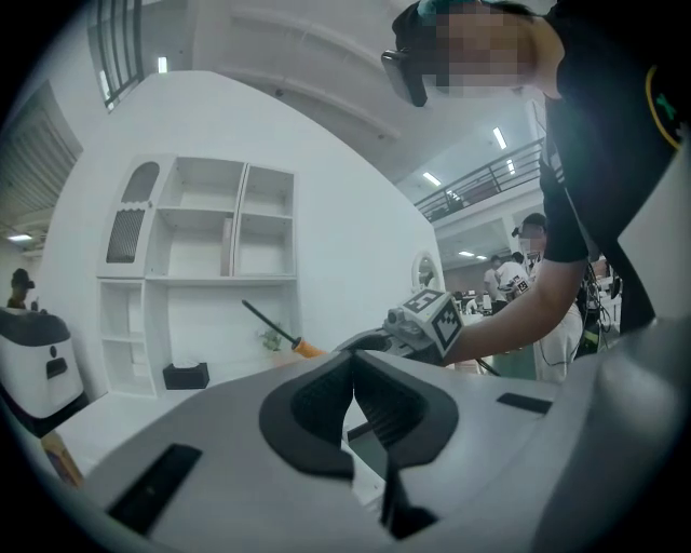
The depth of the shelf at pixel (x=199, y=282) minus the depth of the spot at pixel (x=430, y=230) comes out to -6.4 feet.
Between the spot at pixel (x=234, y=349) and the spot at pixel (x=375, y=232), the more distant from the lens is the spot at pixel (x=375, y=232).
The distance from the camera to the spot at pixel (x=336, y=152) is 5.3 feet.
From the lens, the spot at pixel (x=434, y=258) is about 7.6 feet away.
